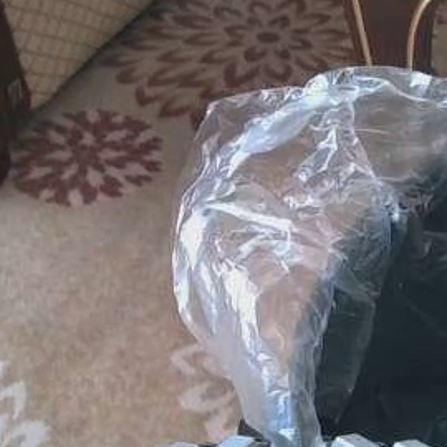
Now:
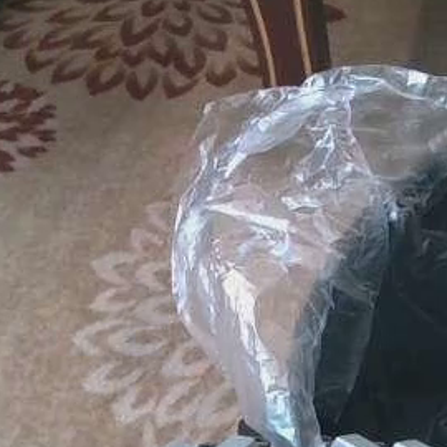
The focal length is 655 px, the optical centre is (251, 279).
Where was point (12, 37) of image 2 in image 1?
[124, 72]
